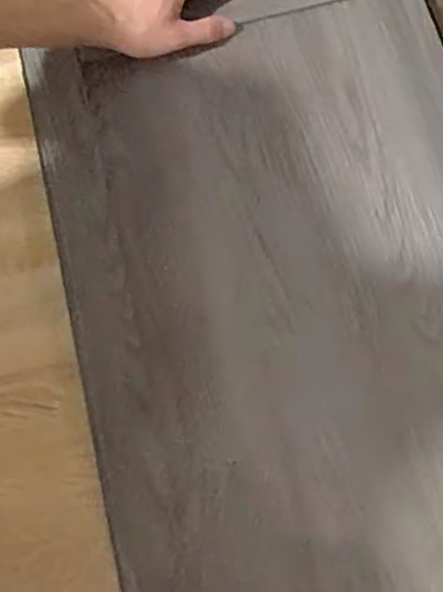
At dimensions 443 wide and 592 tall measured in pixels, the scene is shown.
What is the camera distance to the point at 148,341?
0.568 metres

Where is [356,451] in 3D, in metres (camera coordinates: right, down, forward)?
(0.111, 0.119, 0.551)

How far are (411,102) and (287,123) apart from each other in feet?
0.391

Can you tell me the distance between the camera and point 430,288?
1.866ft

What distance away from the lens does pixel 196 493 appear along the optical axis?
0.551 m

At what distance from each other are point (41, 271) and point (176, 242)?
0.113m

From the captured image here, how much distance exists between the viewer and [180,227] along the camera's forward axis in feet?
1.910

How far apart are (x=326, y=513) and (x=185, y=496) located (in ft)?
0.359

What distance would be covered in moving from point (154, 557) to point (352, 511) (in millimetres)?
153

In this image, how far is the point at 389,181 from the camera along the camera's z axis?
0.581 m

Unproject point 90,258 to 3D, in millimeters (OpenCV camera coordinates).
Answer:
(-108, -37, 575)

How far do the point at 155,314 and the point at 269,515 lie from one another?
180mm

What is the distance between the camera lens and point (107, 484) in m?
0.552

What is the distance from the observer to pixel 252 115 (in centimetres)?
58.5

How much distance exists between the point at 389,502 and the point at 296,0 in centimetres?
45.0

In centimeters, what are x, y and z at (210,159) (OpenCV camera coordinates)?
(-0.9, -12.6, 58.5)

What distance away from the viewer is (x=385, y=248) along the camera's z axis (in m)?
0.578

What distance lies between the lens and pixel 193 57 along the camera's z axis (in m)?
0.586
